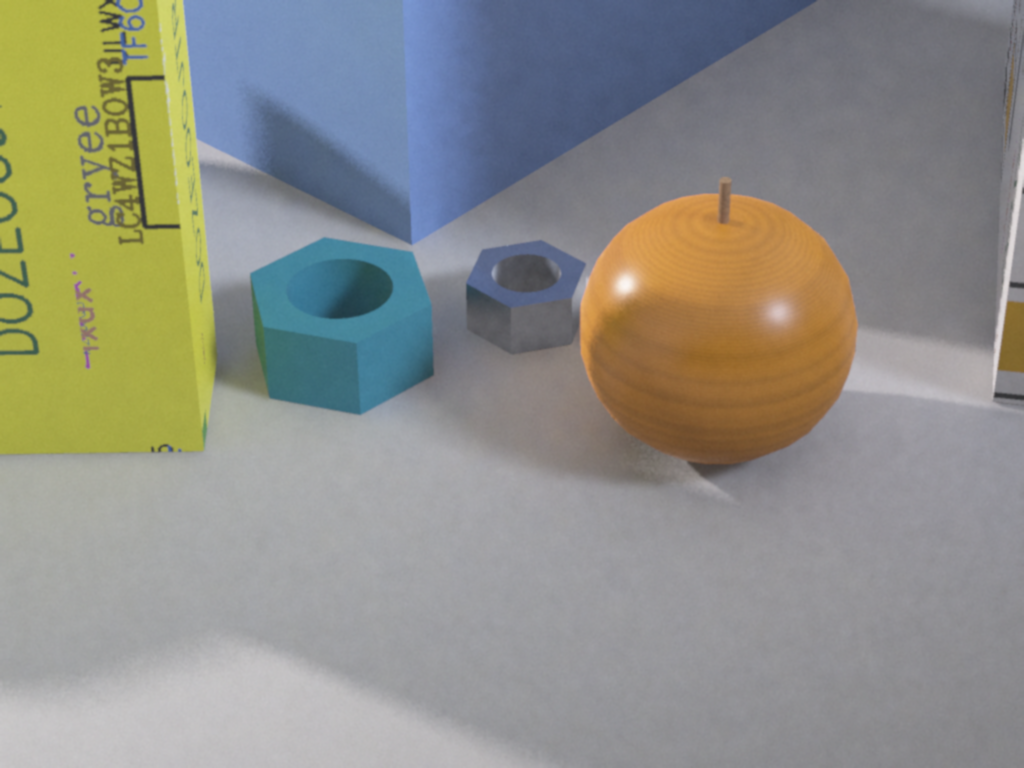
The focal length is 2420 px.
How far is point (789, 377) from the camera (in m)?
0.503
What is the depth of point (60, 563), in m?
0.509
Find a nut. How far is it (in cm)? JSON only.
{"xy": [347, 347], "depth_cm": 53.9}
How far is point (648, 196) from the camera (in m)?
0.624
